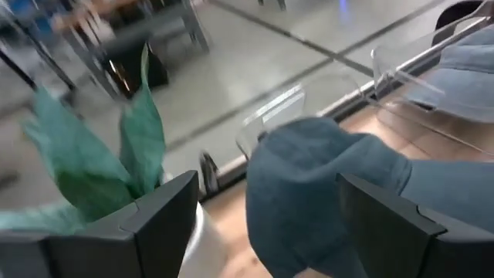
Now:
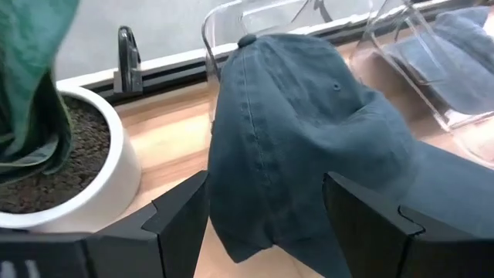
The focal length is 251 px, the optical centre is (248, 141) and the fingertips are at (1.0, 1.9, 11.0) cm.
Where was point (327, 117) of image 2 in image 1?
[322, 163]
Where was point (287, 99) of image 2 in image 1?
[288, 162]
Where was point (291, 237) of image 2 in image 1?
[314, 257]
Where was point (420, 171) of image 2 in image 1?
[409, 180]
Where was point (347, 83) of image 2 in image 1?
[339, 137]
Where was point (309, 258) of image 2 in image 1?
[332, 269]
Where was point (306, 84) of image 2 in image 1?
[308, 148]
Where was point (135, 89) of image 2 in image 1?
[213, 189]
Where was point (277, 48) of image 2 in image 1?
[283, 132]
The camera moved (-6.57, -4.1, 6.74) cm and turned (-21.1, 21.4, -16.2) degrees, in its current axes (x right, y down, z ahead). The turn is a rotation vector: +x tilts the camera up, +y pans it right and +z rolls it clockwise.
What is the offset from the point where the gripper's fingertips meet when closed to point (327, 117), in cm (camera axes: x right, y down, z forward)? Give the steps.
Same point in image 1: (322, 163)
Lens distortion: small
Without the rotation = (322, 163) rotated by (21.1, -21.4, 16.2) degrees = (231, 76)
Shift in x = 231 - 327 = -96 px
Pixels from centre = 231 - 248 = -17 px
Depth = (focal length * move right - pixels from centre * move ahead) / shift = (251 * (-6.57) - (-17) * 6.74) / (-96) = (-1649.07 - (-114.58)) / (-96) = -1534.49 / (-96) = 16.0 cm
Right of the camera = (x - centre x) * depth / focal length = (327 - 248) * 16.0 / 251 = 5.0 cm
Down from the camera = (y - centre y) * depth / focal length = (117 - 141) * 16.0 / 251 = -1.5 cm
Offset = (right, down, depth) - fingertips = (5.0, -1.5, 16.0) - (1.0, 1.9, 11.0) = (4.0, -3.4, 5.0) cm
Between the fingers? no
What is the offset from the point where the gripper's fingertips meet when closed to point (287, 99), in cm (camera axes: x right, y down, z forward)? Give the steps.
Same point in image 1: (288, 162)
Lens distortion: small
Without the rotation = (288, 162) rotated by (21.1, -21.4, 16.2) degrees = (199, 64)
Shift in x = 199 - 287 = -88 px
Pixels from centre = 199 - 248 = -49 px
Depth = (focal length * move right - pixels from centre * move ahead) / shift = (251 * (-6.57) - (-49) * 6.74) / (-88) = (-1649.07 - (-330.26)) / (-88) = -1318.81 / (-88) = 15.0 cm
Right of the camera = (x - centre x) * depth / focal length = (287 - 248) * 15.0 / 251 = 2.3 cm
Down from the camera = (y - centre y) * depth / focal length = (99 - 141) * 15.0 / 251 = -2.5 cm
Offset = (right, down, depth) - fingertips = (2.3, -2.5, 15.0) - (1.0, 1.9, 11.0) = (1.3, -4.4, 4.0) cm
Between the fingers? no
